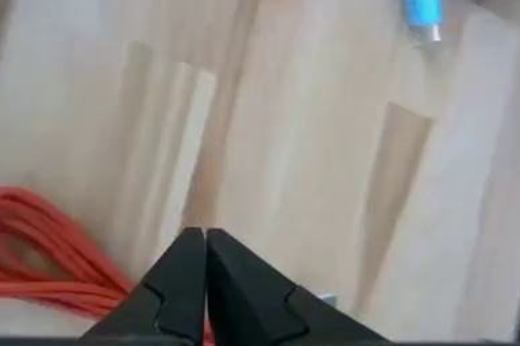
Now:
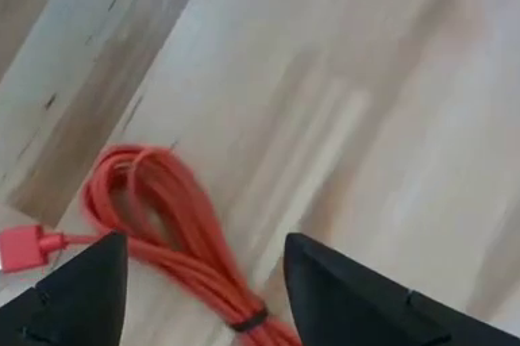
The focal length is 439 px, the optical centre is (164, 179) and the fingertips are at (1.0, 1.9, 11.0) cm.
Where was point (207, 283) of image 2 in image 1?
[100, 302]
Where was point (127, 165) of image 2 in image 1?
out of view
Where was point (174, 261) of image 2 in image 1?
[61, 291]
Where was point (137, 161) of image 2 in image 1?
out of view
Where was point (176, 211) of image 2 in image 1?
[48, 243]
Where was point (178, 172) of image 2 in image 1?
[40, 204]
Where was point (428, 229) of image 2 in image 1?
[308, 186]
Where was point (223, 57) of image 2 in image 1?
[59, 70]
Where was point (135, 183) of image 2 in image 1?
out of view
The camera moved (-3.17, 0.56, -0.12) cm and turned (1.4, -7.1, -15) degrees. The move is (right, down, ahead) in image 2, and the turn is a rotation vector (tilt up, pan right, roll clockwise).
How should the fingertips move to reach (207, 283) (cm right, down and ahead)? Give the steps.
In image 1: (100, 302)
Lens distortion: small
With the camera's turn undone = (100, 302) rotated by (-1.4, 7.1, 15) degrees = (123, 298)
Disparity in x = 123 - 207 = -84 px
Pixels from centre = 123 - 164 = -41 px
Depth = (focal length * move right - pixels from centre * move ahead) / disparity = (439 * (-3.17) - (-41) * (-0.12)) / (-84) = (-1391.63 - 4.92) / (-84) = -1396.55 / (-84) = 16.6 cm
Right of the camera = (x - centre x) * depth / focal length = (207 - 164) * 16.6 / 439 = 1.6 cm
Down from the camera = (y - centre y) * depth / focal length = (283 - 179) * 16.6 / 439 = 3.9 cm
From the fingertips = (right, down, depth) - fingertips = (1.6, 3.9, 16.6) - (1.0, 1.9, 11.0) = (0.6, 2.0, 5.6) cm
Between the fingers? no
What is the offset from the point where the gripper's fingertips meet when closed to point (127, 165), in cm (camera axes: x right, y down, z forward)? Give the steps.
In image 1: out of view, so can't triangulate
Depth: about 16.4 cm
Right of the camera = (x - centre x) * depth / focal length = (127 - 164) * 16.4 / 439 = -1.4 cm
Down from the camera = (y - centre y) * depth / focal length = (165 - 179) * 16.4 / 439 = -0.5 cm
From the fingertips = (right, down, depth) - fingertips = (-1.4, -0.5, 16.4) - (1.0, 1.9, 11.0) = (-2.4, -2.4, 5.4) cm
Between the fingers? no
